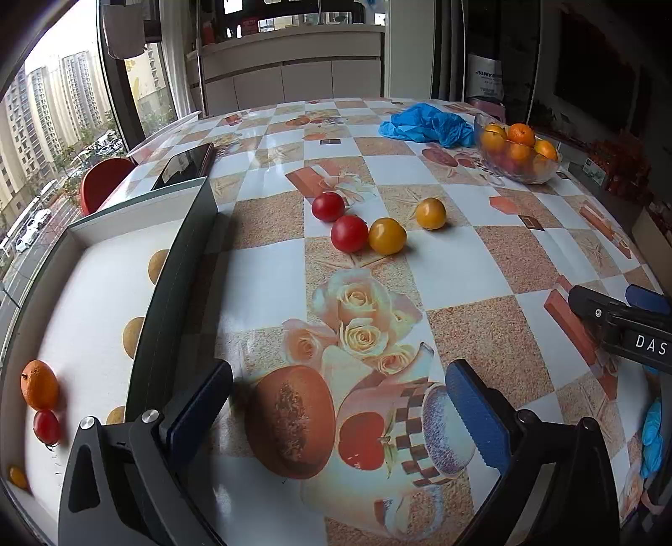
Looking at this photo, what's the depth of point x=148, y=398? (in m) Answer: 0.085 m
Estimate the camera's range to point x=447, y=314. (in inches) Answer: 5.3 in
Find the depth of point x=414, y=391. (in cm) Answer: 11.0 cm
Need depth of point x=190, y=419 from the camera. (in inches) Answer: 2.7 in
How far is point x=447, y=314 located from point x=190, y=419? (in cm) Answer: 13.1 cm
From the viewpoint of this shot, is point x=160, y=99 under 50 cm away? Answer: nope
